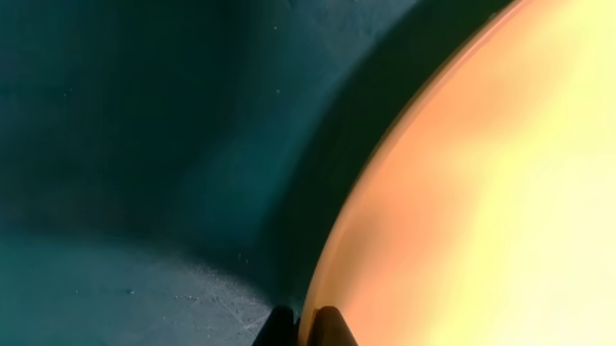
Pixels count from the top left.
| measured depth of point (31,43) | 7 cm. |
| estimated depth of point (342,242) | 10 cm. |
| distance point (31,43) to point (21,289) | 5 cm. |
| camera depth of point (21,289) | 9 cm. |
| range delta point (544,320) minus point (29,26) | 4 cm. |
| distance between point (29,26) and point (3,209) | 4 cm. |
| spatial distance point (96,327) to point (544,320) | 11 cm. |
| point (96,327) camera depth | 10 cm. |
